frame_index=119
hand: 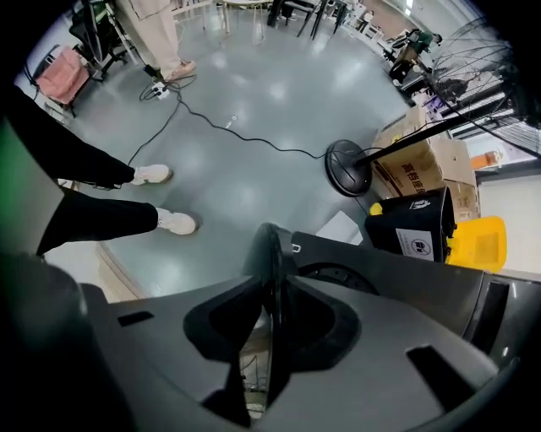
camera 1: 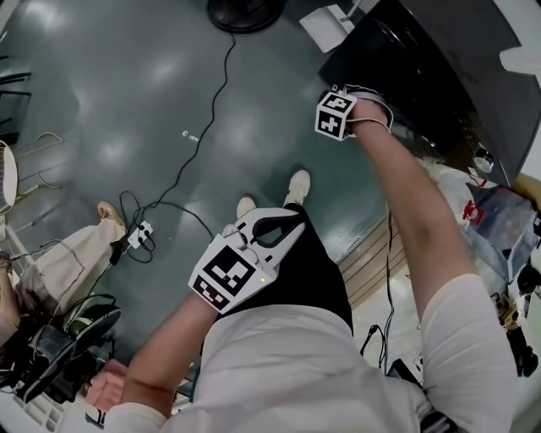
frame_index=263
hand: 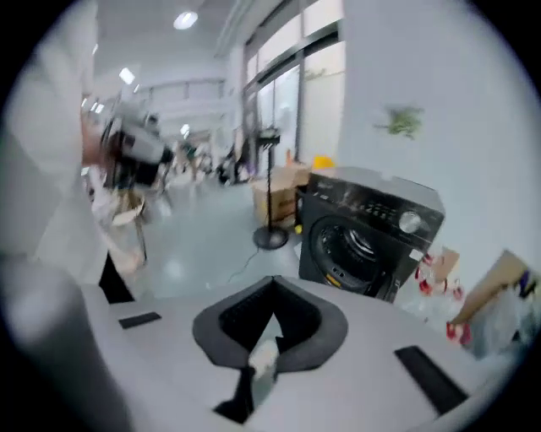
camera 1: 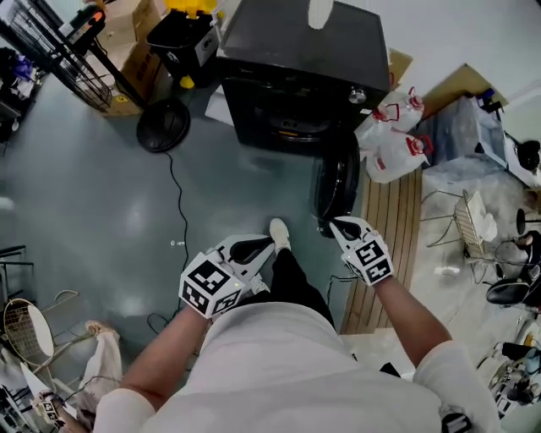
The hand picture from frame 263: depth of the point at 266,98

2250 millimetres

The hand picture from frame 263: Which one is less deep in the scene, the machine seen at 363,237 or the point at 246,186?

The machine seen at 363,237

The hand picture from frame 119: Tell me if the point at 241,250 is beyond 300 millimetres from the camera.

Yep

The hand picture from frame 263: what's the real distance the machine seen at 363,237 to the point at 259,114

3353 millimetres

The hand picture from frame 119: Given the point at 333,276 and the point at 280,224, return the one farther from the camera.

The point at 280,224

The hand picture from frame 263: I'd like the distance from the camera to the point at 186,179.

3958 millimetres

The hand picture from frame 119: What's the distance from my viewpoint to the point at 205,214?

642 millimetres

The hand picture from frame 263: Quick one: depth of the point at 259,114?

2579 millimetres

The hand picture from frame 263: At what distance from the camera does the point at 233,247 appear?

1383 millimetres

